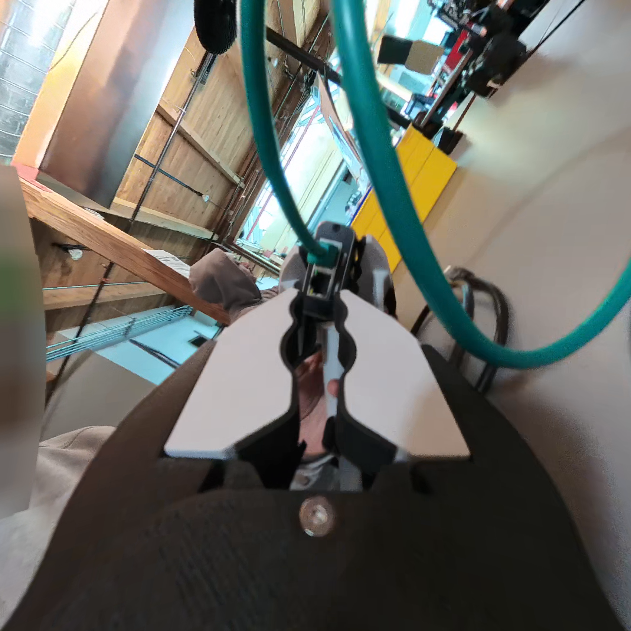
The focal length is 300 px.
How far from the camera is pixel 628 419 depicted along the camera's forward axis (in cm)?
9.5

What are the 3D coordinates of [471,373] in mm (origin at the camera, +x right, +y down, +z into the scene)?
(93, 34, 178)

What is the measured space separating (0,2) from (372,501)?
2.55 meters

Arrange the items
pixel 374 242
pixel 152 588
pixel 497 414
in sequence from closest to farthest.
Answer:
pixel 152 588 → pixel 497 414 → pixel 374 242

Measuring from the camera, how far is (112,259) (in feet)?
6.46

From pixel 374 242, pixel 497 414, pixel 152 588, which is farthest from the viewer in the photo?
pixel 374 242

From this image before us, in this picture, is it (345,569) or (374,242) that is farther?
(374,242)

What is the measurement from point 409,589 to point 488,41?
77.8cm

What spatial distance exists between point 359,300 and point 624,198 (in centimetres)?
14.2

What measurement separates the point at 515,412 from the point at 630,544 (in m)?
0.06

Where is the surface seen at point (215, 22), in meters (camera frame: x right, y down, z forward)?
(-0.490, -1.438, 1.436)

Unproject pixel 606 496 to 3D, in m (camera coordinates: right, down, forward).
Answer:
(0.087, 0.054, 0.090)

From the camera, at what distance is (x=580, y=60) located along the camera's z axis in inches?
10.55

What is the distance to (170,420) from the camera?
71 mm

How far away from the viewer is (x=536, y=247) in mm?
183

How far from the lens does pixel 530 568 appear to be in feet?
0.15

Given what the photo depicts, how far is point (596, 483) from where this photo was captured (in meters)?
0.09

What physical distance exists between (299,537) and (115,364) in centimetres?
464.2

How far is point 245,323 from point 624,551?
0.411 ft

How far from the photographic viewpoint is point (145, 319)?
480.2 centimetres

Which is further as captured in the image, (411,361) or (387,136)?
(411,361)

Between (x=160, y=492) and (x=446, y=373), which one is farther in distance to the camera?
(x=446, y=373)

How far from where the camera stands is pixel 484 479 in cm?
6.1
